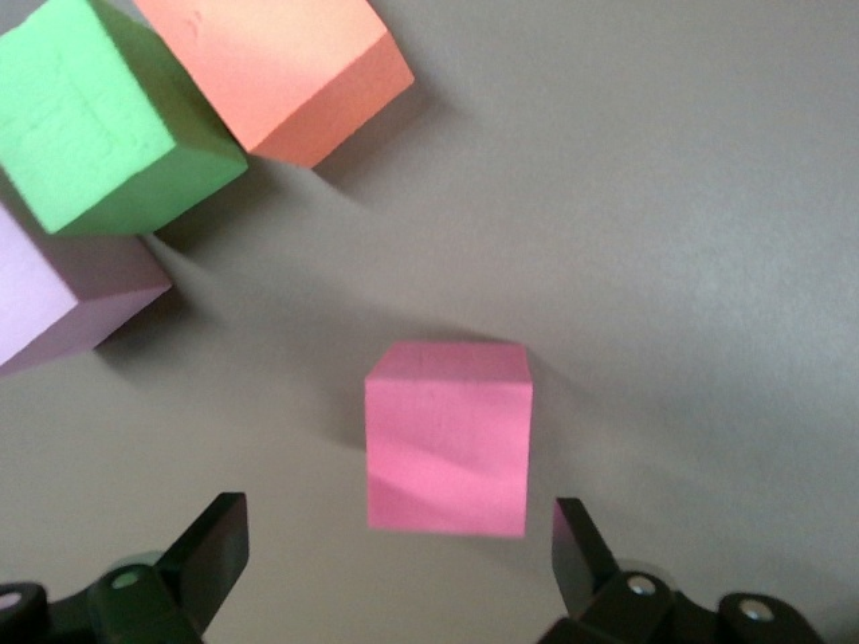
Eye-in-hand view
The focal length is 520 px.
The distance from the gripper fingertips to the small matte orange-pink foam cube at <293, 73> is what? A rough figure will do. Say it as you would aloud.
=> fifteen centimetres
